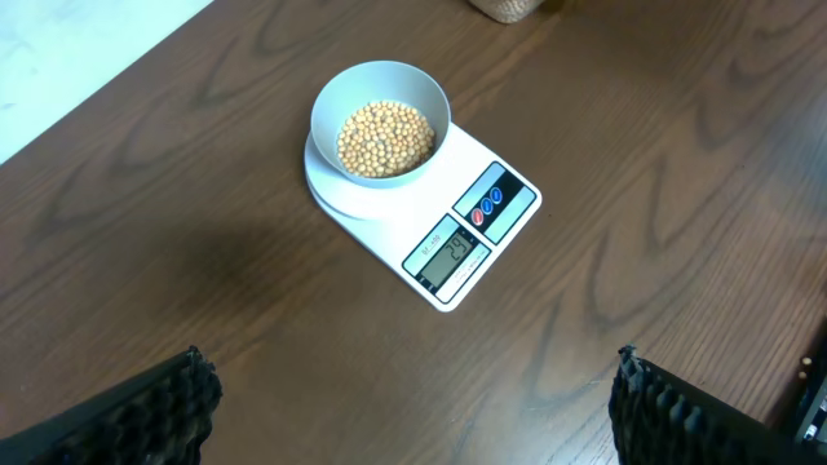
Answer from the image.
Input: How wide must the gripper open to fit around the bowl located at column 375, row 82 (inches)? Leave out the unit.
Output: 4.8
